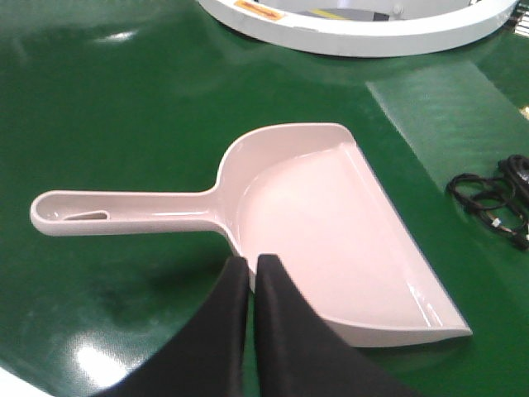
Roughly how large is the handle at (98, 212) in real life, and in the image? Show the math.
Real size: about 12.1 cm
Edges: (30, 213), (216, 211)
Size in pixels = sqrt((216 - 30)^2 + (213 - 211)^2) = 186 px
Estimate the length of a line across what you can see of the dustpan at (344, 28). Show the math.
Real size: about 39.0 cm
Edges: (232, 28), (498, 28)
Size in pixels = 498 - 232 = 266 px
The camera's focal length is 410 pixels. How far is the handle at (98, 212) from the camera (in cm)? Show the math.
Depth = focal length * real size / size in pixels = 410 * 12.1 / 186 = 26.7 cm
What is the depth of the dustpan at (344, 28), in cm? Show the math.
Depth = focal length * real size / size in pixels = 410 * 39.0 / 266 = 60.1 cm
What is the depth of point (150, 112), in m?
0.488
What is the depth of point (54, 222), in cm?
25.7
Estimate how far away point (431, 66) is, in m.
0.547
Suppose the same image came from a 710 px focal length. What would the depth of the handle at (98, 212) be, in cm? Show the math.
Depth = focal length * real size / size in pixels = 710 * 12.1 / 186 = 46.2 cm
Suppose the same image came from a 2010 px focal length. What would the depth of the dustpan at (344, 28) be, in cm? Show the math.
Depth = focal length * real size / size in pixels = 2010 * 39.0 / 266 = 294.7 cm
